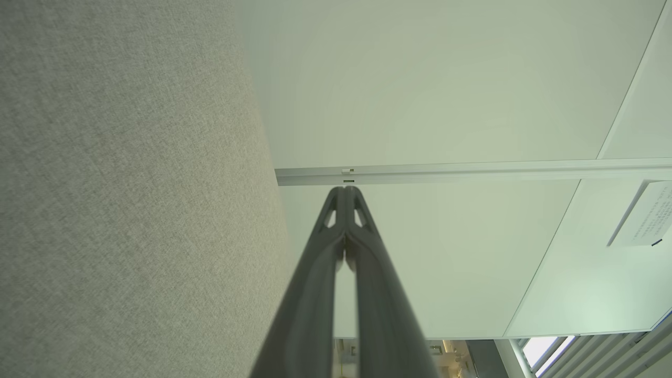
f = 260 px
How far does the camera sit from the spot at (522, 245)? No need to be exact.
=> 0.95 m.
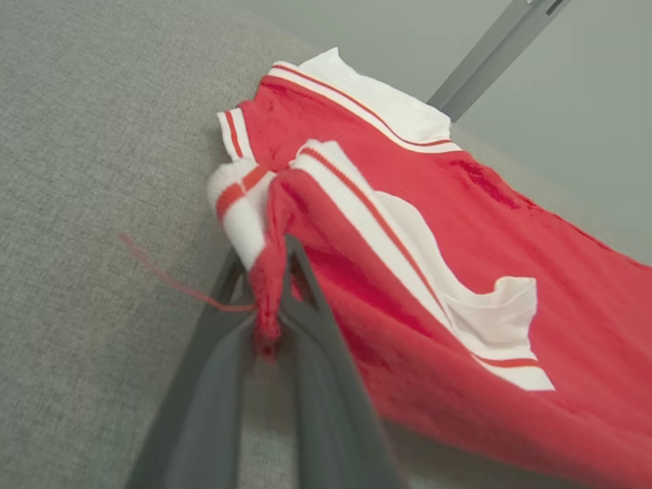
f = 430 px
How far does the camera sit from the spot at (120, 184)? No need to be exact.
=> 0.16 m.
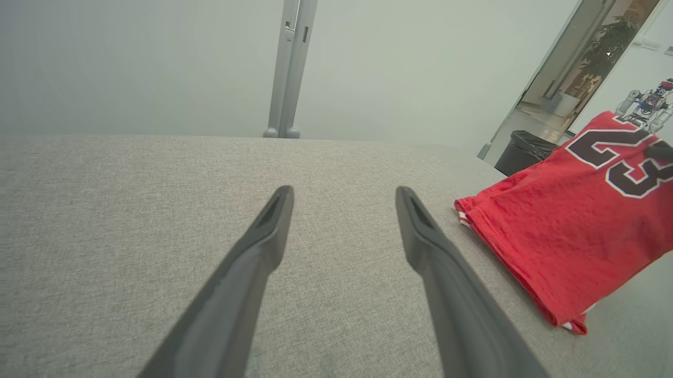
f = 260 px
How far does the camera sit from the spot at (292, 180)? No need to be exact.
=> 0.31 m.
